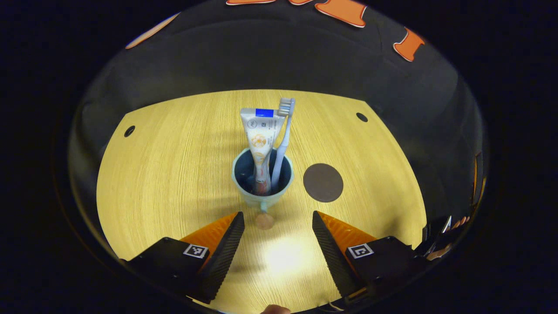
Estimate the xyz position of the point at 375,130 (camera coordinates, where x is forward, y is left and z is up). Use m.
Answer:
(0.470, -0.413, 0.141)

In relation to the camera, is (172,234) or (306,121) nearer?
(172,234)

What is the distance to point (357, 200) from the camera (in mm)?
293

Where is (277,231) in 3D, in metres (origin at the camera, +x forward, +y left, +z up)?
(0.237, 0.000, -0.156)

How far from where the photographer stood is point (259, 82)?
405 mm

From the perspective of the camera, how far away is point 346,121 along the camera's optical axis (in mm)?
453

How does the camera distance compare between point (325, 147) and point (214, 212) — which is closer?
point (214, 212)

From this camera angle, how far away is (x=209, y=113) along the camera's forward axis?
37.8cm

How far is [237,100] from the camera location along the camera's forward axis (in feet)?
1.356

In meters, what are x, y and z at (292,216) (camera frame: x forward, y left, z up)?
(0.257, -0.030, -0.129)

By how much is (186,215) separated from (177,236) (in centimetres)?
6.2

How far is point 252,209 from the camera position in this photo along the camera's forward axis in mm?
255

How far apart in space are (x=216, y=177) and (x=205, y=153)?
0.081 metres

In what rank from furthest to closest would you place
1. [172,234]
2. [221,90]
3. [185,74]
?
1. [221,90]
2. [185,74]
3. [172,234]

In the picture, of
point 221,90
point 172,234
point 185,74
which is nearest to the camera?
point 172,234

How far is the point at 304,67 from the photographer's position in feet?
1.166

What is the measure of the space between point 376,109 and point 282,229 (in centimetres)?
80.1

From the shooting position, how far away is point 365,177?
33.7cm

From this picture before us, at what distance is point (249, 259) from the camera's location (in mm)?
198

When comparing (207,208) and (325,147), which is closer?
(207,208)

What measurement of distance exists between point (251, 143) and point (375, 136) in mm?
510

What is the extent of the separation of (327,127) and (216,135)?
13.06 inches

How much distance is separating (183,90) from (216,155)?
32.7 cm
